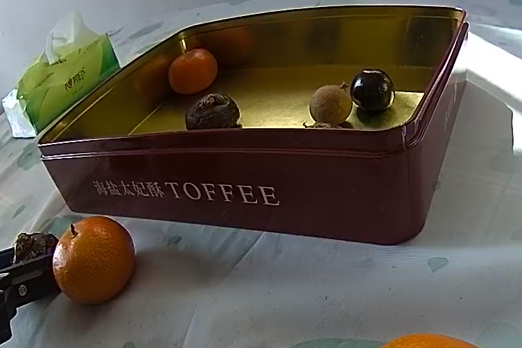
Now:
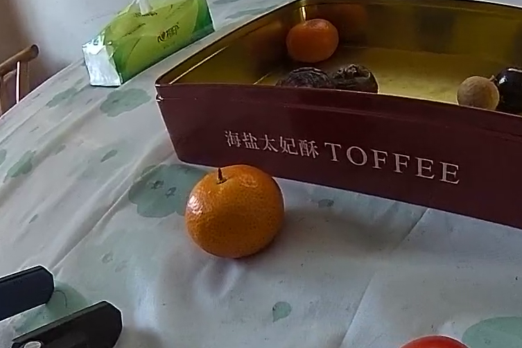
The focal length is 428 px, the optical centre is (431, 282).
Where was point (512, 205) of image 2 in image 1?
[331, 219]
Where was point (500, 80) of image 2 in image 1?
[354, 85]
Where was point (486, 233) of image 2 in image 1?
[311, 252]
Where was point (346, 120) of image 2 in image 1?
[171, 160]
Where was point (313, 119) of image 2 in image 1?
[148, 162]
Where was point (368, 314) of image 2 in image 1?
[191, 347]
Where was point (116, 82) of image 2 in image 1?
[32, 134]
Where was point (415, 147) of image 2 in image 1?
[230, 176]
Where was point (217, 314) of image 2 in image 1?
out of view
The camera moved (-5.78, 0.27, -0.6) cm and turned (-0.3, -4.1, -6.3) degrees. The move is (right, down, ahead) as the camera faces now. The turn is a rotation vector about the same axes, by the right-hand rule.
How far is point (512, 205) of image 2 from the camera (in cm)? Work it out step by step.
In image 1: (331, 219)
Lens distortion: small
With the camera's turn undone = (331, 219) rotated by (0.3, 4.1, 6.3) degrees = (370, 209)
Shift in x = 370 − 512 = -142 px
Pixels from centre = 370 − 431 = -61 px
Depth = (focal length × move right − pixels from centre × move ahead) / shift = (428 × (-5.78) − (-61) × (-0.6)) / (-142) = (-2473.84 − 36.6) / (-142) = -2510.44 / (-142) = 17.7 cm
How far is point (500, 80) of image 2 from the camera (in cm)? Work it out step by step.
In image 1: (354, 85)
Lens distortion: too large to triangulate
Estimated depth ≈ 23.6 cm
